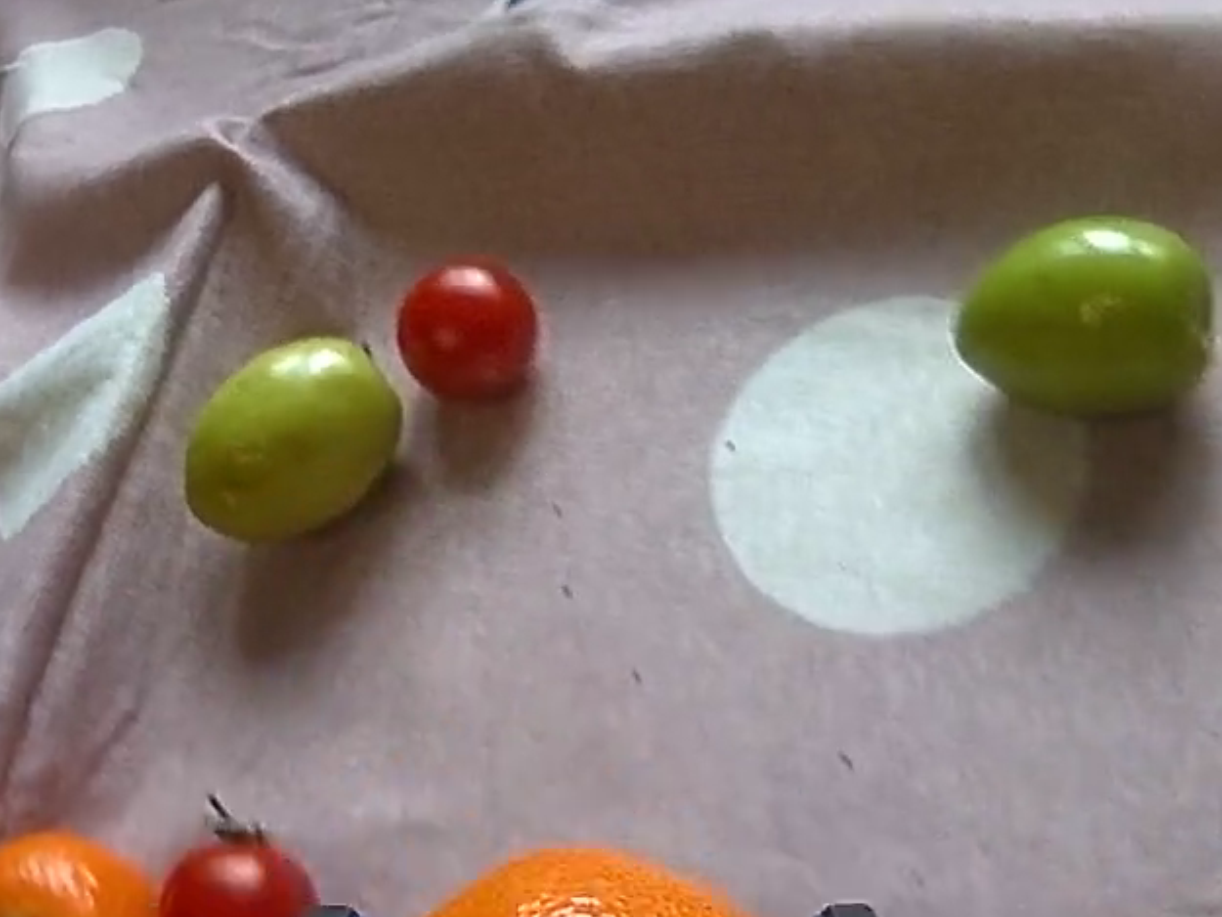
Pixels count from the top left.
For someone opposite the camera, to bring the green plum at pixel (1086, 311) closer to the red tomato at pixel (466, 329), should I say move it to your left or right?
right
Is it true or false that the green plum lies on the side of the red tomato at pixel (466, 329) opposite the right?
false
